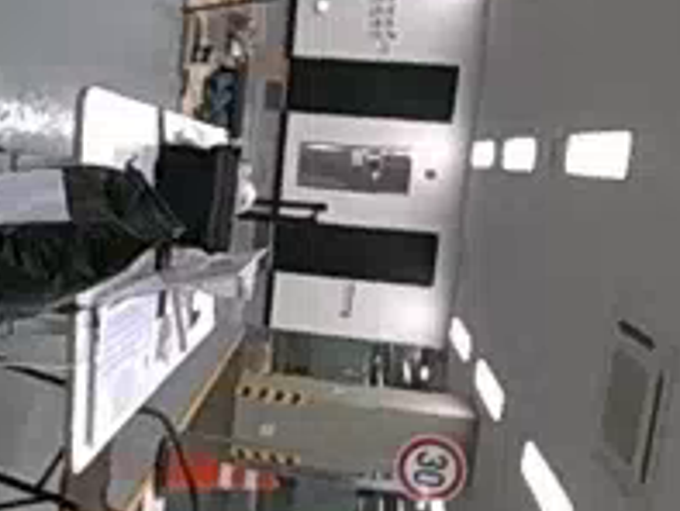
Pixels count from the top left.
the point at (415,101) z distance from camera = 943.5 cm
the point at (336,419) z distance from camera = 751.9 cm
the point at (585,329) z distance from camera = 498.6 cm
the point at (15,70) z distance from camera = 232.6 cm
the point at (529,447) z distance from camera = 588.1 cm
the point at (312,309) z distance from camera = 974.9 cm
